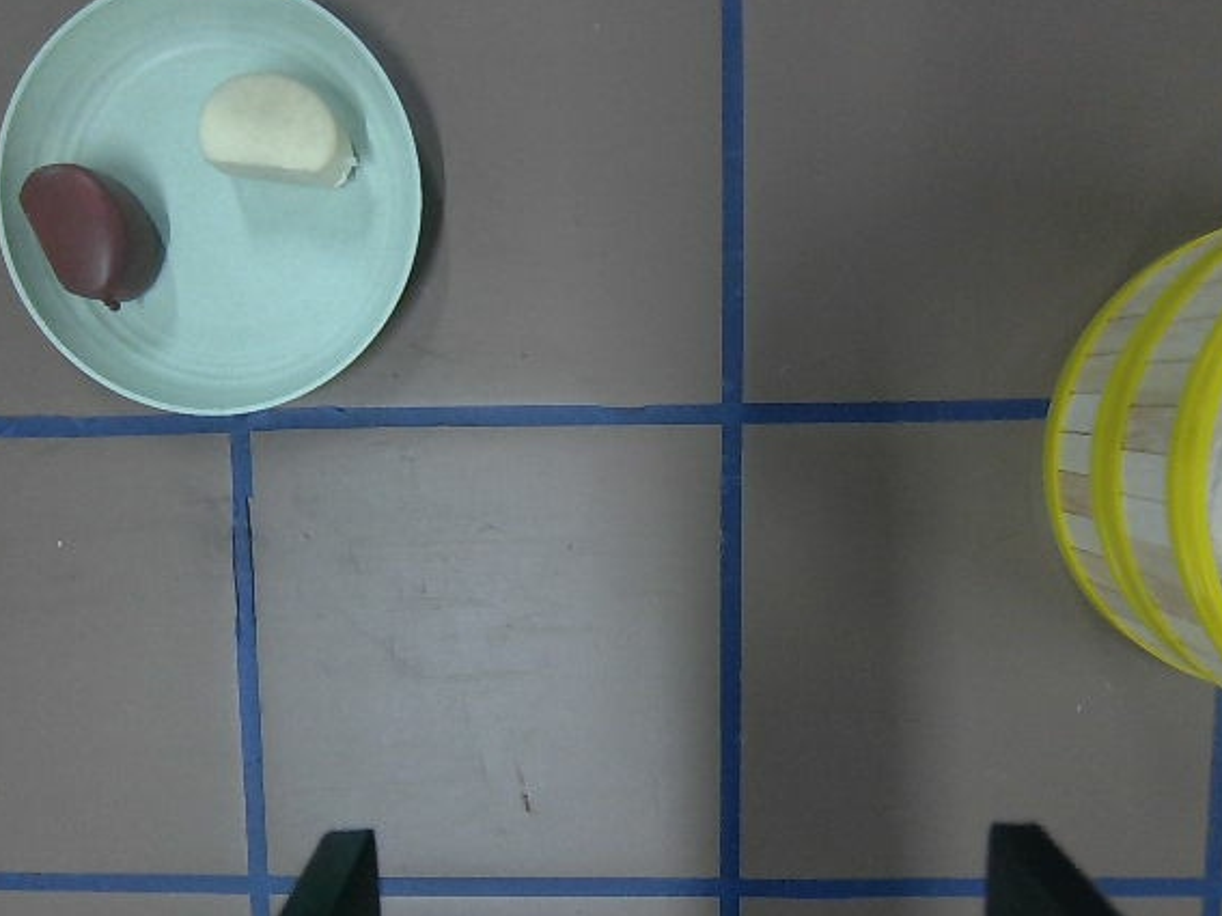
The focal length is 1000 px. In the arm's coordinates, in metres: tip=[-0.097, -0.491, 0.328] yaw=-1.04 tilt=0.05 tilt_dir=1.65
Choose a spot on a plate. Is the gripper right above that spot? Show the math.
Plate: at (283, 274)
Where the gripper would land: (652, 551)
Offset right in the picture ≈ -0.176 m
Offset up in the picture ≈ 0.136 m
Picture right, in the arm's axes = (cos(yaw), sin(yaw)) = (cos(-1.04), sin(-1.04)) = (0.506, -0.862)
Picture up, in the arm's axes = (-sin(yaw), cos(yaw)) = (0.862, 0.506)
Move = offset right * picture right + offset up * picture up = -0.176 * (0.506, -0.862) + 0.136 * (0.862, 0.506) = (0.028, 0.221) m
Goal = tip + move = (-0.097, -0.491) + (0.028, 0.221) = (-0.069, -0.270) m
Distance to move = sqrt(0.028^2 + 0.221^2) = 0.223 m
Lined up (within 0.02 m)? 0.223 >= 0.02, so no
